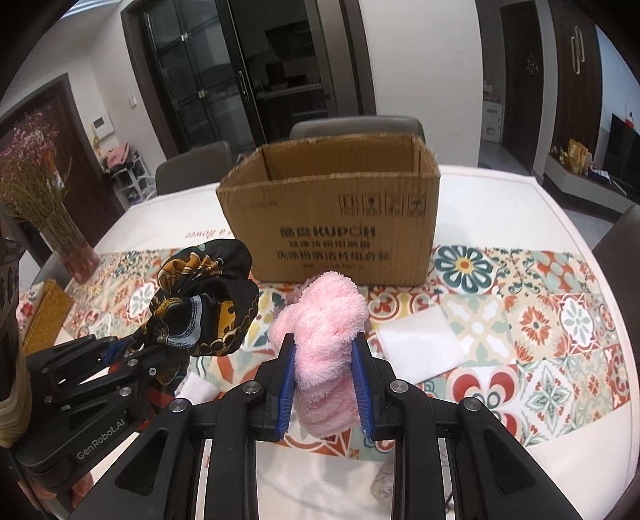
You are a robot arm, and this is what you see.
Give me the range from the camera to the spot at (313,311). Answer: I'd say 115 mm.
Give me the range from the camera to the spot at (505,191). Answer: I'd say 411 mm.
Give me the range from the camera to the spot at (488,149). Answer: I'd say 2261 mm.
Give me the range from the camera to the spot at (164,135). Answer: I'd say 1351 mm.
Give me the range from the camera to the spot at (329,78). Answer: I'd say 1144 mm.
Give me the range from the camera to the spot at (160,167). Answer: I'd say 687 mm.
